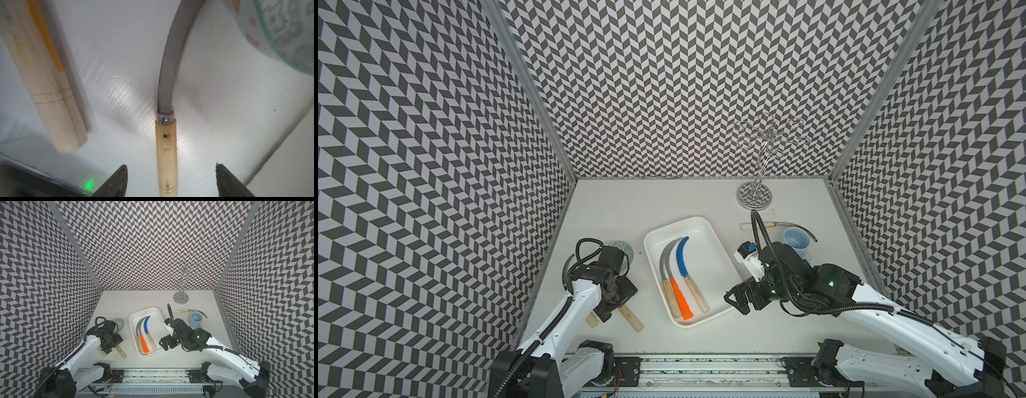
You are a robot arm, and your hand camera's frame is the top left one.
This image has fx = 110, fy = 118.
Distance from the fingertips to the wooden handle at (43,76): 0.111 m.
